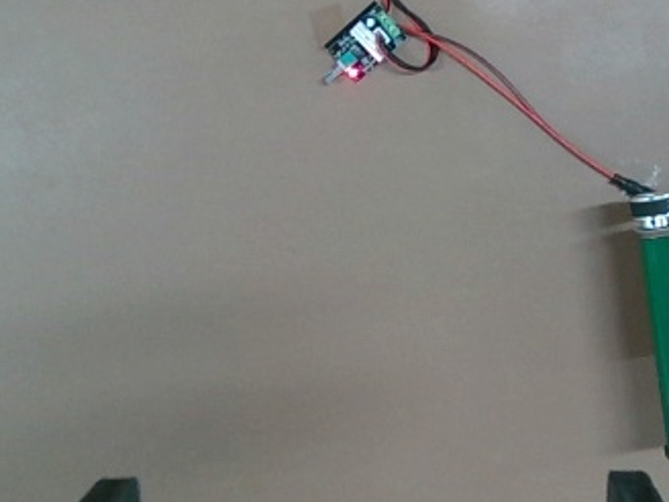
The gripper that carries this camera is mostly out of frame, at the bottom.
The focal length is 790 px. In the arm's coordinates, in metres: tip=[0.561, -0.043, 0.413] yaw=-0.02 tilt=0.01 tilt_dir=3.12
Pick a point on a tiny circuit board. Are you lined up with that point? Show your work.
Tiny circuit board: at (370, 33)
Where the gripper would land: (418, 229)
Offset right in the image ~ -0.032 m
Offset up in the image ~ 0.141 m
Image right, in the arm's axes = (cos(yaw), sin(yaw)) = (cos(-0.02), sin(-0.02)) = (1.000, -0.020)
Image up, in the arm's axes = (-sin(yaw), cos(yaw)) = (0.020, 1.000)
Move = offset right * image right + offset up * image up = -0.032 * (1.000, -0.020) + 0.141 * (0.020, 1.000) = (-0.029, 0.142) m
Target = tip + move = (0.561, -0.043) + (-0.029, 0.142) = (0.532, 0.099) m
Length of the move = sqrt((-0.029)**2 + 0.142**2) = 0.145 m
Lined up (within 0.02 m)? 0.145 >= 0.02, so no
